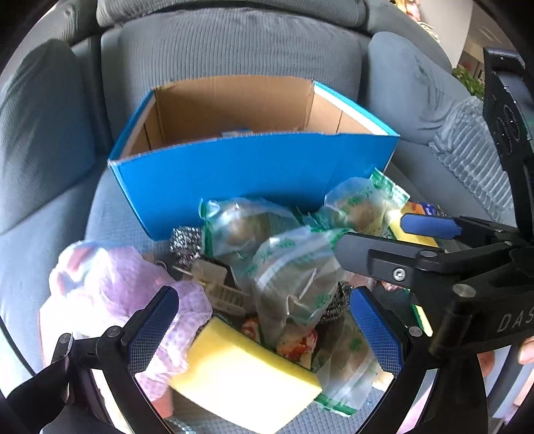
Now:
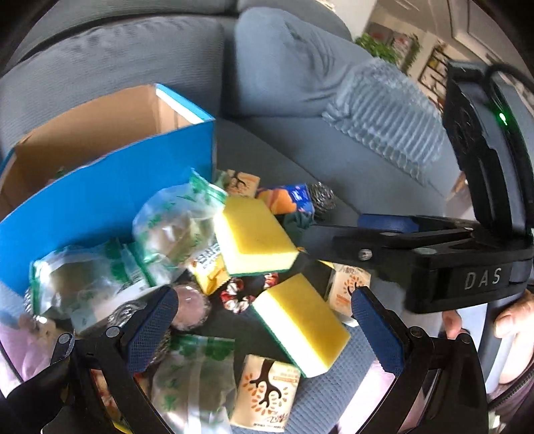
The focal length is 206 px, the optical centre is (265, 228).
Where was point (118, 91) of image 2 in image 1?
[280, 76]
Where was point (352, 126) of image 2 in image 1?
[452, 161]
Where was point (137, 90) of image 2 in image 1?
[298, 81]
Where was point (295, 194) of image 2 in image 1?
[427, 210]
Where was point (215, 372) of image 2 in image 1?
hidden
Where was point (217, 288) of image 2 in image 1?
hidden
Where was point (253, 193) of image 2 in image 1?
hidden
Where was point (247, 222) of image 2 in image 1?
hidden
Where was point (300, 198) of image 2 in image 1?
[431, 214]
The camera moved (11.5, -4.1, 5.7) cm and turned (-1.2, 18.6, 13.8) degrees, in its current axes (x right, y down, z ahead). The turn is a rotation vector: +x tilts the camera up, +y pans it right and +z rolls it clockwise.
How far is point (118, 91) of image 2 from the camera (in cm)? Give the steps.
Same point in image 1: (280, 76)
Lens distortion: too large to triangulate
Estimated depth ≈ 22.6 cm
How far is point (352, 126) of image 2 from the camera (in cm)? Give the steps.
Same point in image 1: (452, 161)
Lens distortion: too large to triangulate
Estimated depth ≈ 58.2 cm
